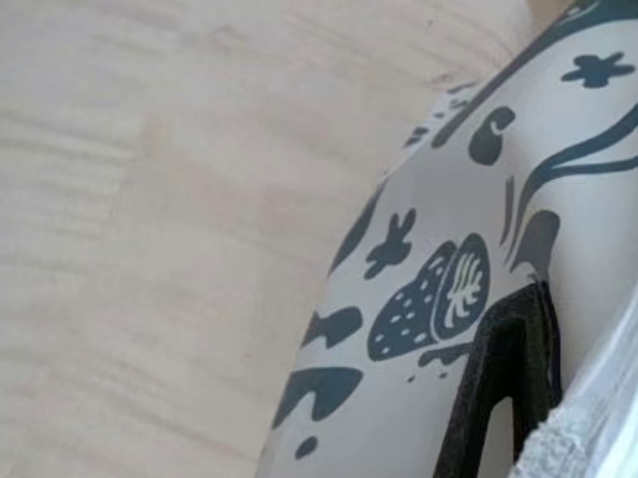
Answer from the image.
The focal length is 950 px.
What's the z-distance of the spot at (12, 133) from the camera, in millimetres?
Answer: Around 308 millimetres.
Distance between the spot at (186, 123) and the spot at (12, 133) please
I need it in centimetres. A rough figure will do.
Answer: Around 5 centimetres.
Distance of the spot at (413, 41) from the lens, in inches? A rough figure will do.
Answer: Around 14 inches.
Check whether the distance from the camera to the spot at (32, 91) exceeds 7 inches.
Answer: Yep.
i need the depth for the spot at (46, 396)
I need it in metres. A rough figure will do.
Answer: Around 0.26 metres.
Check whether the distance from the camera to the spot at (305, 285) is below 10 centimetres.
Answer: Nope.
